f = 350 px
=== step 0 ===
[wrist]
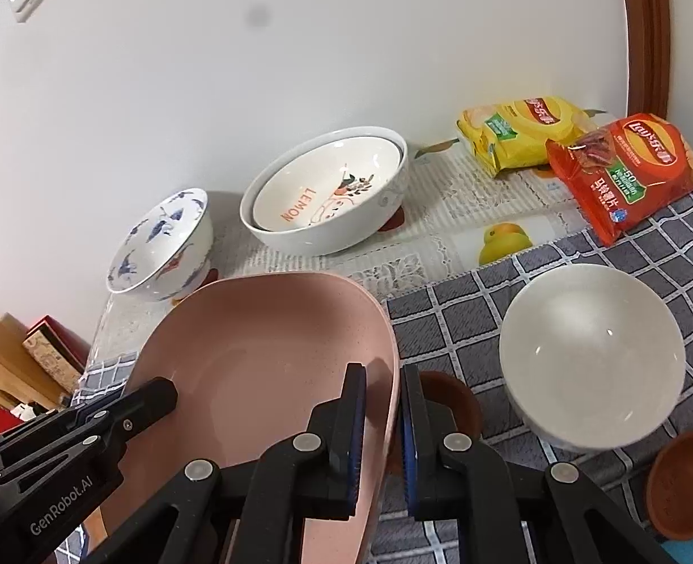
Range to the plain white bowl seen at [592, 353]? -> 190 millimetres
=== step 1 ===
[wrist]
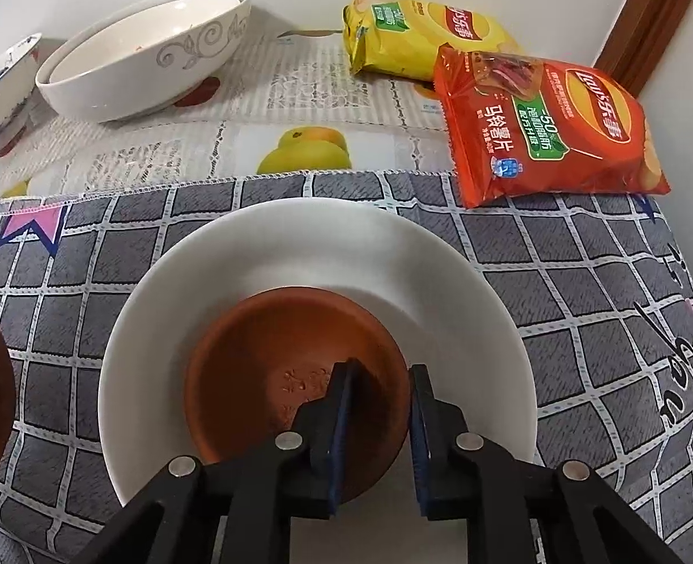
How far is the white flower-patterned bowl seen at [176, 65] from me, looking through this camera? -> 178 millimetres
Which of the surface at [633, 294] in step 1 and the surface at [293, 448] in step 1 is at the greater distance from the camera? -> the surface at [633, 294] in step 1
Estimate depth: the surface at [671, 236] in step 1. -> 195 millimetres
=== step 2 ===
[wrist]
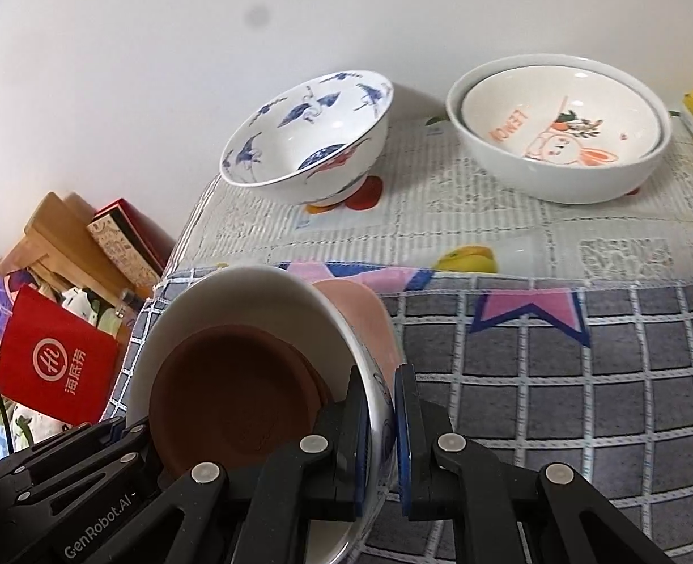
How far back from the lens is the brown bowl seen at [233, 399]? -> 125 millimetres
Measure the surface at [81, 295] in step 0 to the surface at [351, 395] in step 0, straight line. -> 743 millimetres
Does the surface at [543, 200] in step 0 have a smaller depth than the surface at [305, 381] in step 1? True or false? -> false
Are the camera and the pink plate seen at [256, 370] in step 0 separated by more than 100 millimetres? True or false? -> true
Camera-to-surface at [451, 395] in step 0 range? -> 210 millimetres
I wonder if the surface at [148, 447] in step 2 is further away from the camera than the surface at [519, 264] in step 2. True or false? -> false
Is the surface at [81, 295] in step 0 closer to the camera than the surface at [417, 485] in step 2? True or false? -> false
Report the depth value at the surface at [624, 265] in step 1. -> 178 millimetres
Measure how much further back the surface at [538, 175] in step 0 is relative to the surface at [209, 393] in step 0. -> 177 millimetres
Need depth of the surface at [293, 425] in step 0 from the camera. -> 151 millimetres
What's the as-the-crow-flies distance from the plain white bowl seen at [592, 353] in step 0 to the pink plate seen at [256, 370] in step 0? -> 212 millimetres
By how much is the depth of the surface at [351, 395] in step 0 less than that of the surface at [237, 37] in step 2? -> 229 millimetres
